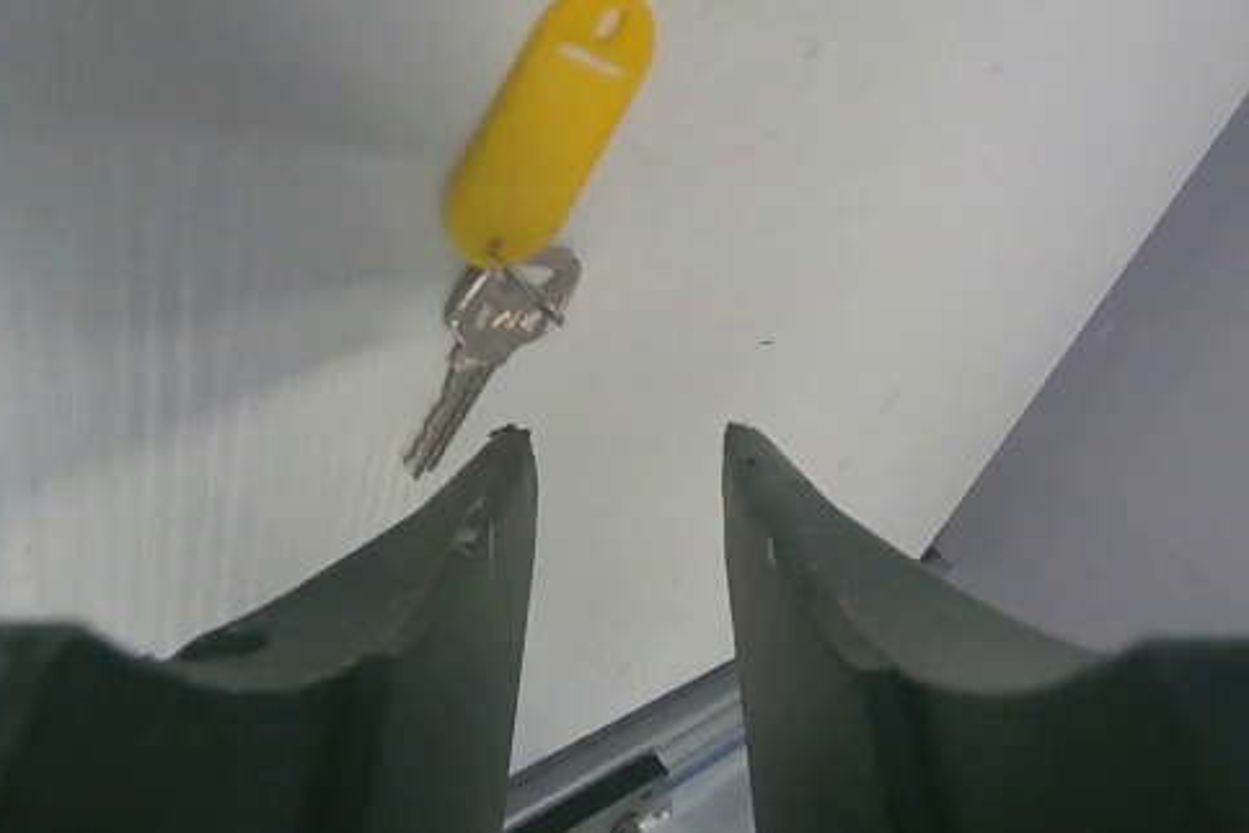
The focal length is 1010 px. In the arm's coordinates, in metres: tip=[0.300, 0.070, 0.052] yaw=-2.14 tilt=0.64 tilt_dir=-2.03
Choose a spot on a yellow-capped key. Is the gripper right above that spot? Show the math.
Yellow-capped key: at (541, 156)
Where the gripper would land: (483, 287)
Gap right in the image ≈ 0.012 m
Gap up in the image ≈ 0.024 m
Image right, in the arm's axes = (cos(yaw), sin(yaw)) = (cos(-2.14), sin(-2.14)) = (-0.539, -0.842)
Image up, in the arm's axes = (-sin(yaw), cos(yaw)) = (0.842, -0.539)
Move = gap right × image right + gap up × image up = 0.012 × (-0.539, -0.842) + 0.024 × (0.842, -0.539) = (0.014, -0.023) m
Goal = tip + move = (0.300, 0.070) + (0.014, -0.023) = (0.314, 0.047) m
Distance to move = √(0.014² + (-0.023)²) = 0.027 m
Lined up (within 0.02 m)? 0.027 ≥ 0.02, so no
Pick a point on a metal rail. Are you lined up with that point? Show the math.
Metal rail: at (632, 777)
Where the gripper would land: (483, 287)
Gap right in the image ≈ 0.032 m
Gap up in the image ≈ -0.299 m
Image right, in the arm's axes = (cos(yaw), sin(yaw)) = (cos(-2.14), sin(-2.14)) = (-0.539, -0.842)
Image up, in the arm's axes = (-sin(yaw), cos(yaw)) = (0.842, -0.539)
Move = gap right × image right + gap up × image up = 0.032 × (-0.539, -0.842) + (-0.299) × (0.842, -0.539) = (-0.269, 0.134) m
Goal = tip + move = (0.300, 0.070) + (-0.269, 0.134) = (0.031, 0.204) m
Distance to move = √((-0.269)² + 0.134²) = 0.301 m
Lined up (within 0.02 m)? 0.301 ≥ 0.02, so no
